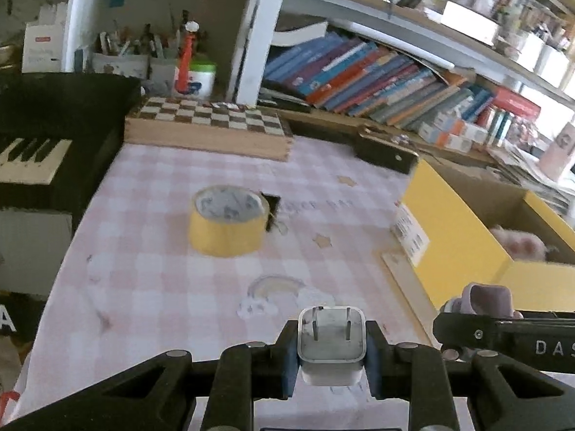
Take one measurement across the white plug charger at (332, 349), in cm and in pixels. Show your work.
Physical span ≈ 2.9 cm
Edges: (332, 306), (332, 386)
Span in the image = 386 - 306 = 80 px
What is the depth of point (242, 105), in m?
0.67
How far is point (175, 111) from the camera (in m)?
0.56
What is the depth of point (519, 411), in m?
0.06
